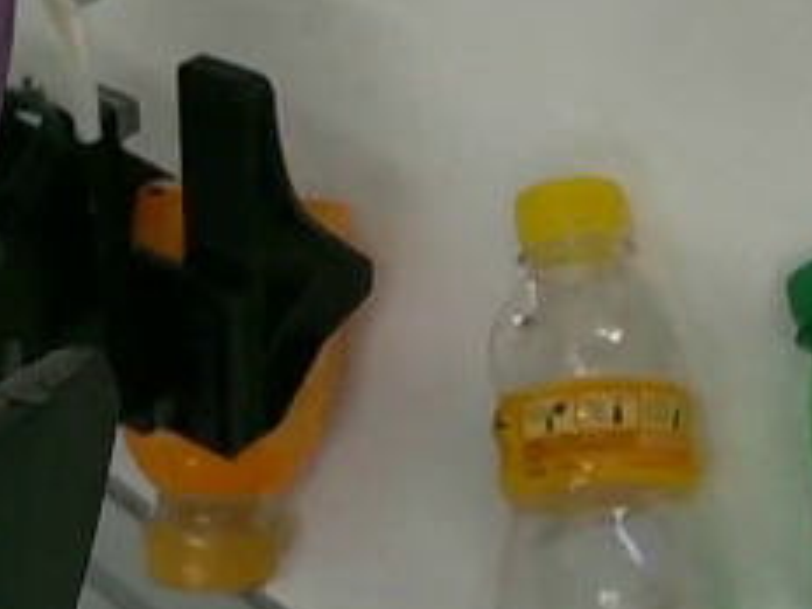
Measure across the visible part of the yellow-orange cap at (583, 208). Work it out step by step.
Physical span: about 3.1 cm
Edge pixels: (515, 220), (625, 201)
Span in the image = sqrt((625 - 515)^2 + (220 - 201)^2) = 112 px
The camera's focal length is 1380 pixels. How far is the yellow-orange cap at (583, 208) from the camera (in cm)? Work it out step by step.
Distance = focal length * physical span / span in the image = 1380 * 3.1 / 112 = 38.2 cm
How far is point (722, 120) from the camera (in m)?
0.41
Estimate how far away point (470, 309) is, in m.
0.42
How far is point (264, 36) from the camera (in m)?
0.47
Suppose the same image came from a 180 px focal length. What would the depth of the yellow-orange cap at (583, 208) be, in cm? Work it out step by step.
Distance = focal length * physical span / span in the image = 180 * 3.1 / 112 = 5.0 cm
